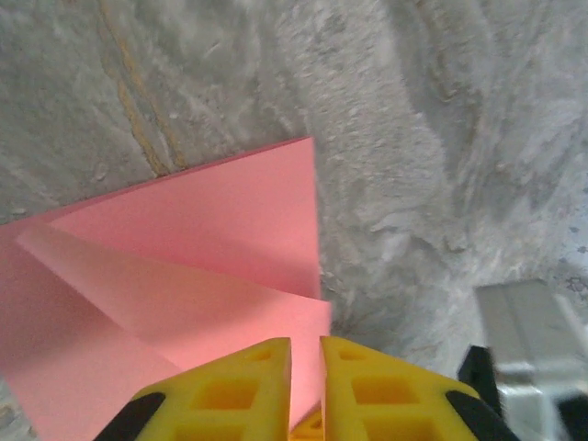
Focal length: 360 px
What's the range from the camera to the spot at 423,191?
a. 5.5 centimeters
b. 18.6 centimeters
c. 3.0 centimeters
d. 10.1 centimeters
b
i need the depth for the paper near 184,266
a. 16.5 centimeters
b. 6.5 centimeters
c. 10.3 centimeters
c
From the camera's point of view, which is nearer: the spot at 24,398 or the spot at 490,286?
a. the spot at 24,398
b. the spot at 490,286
a
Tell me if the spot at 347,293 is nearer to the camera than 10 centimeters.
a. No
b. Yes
a
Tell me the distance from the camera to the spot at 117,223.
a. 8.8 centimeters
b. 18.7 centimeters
a
